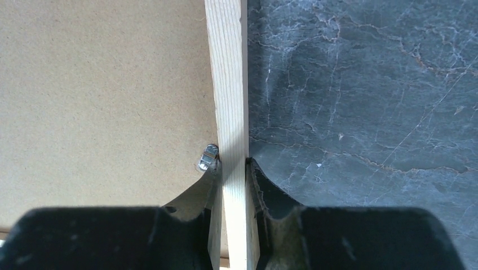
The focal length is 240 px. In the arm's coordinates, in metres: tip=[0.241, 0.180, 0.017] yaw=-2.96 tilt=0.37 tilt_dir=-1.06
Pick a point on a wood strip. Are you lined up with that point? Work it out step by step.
Wood strip: at (226, 23)
Going straight down, the gripper lands at: (235, 163)
Error right in the picture ≈ -0.004 m
Error up in the picture ≈ 0.078 m
Picture right, in the arm's axes = (cos(yaw), sin(yaw)) = (cos(-2.96), sin(-2.96)) = (-0.984, -0.181)
Picture up, in the arm's axes = (-sin(yaw), cos(yaw)) = (0.181, -0.984)
Move = error right · picture right + error up · picture up = -0.004 · (-0.984, -0.181) + 0.078 · (0.181, -0.984) = (0.018, -0.076) m
Goal = tip + move = (0.241, 0.180) + (0.018, -0.076) = (0.259, 0.104) m
Distance to move = √(0.018² + (-0.076)²) = 0.078 m
Lined up (within 0.02 m)? 0.078 ≥ 0.02, so no
